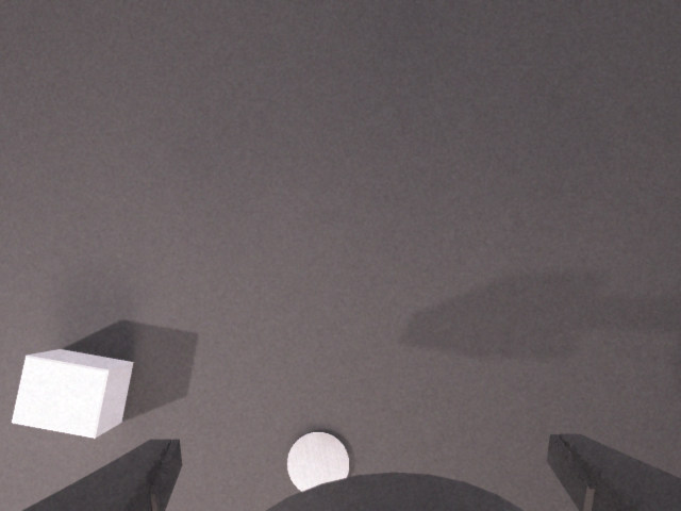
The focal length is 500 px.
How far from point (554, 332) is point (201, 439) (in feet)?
0.50

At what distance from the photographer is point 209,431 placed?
20.6 cm

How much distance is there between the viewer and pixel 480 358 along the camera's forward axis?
211mm

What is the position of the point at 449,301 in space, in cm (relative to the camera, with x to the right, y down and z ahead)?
(4.6, 2.0, 21.3)

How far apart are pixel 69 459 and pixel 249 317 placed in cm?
9.5

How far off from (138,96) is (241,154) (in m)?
0.05

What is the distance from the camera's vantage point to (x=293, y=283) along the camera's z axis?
8.35 inches

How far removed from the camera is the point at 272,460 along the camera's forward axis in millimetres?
205

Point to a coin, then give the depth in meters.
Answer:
[317,460], 0.204 meters

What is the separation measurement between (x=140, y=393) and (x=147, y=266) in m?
0.05

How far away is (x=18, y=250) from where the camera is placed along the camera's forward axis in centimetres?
21.0

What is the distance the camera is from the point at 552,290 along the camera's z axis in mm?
215

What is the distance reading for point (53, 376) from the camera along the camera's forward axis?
18.1cm

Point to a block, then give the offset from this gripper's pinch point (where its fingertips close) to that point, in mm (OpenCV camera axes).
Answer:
(72, 392), offset (-106, -5, 36)

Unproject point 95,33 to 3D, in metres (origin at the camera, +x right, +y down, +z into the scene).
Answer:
(-0.111, -0.100, 0.220)

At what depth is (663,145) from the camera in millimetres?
221
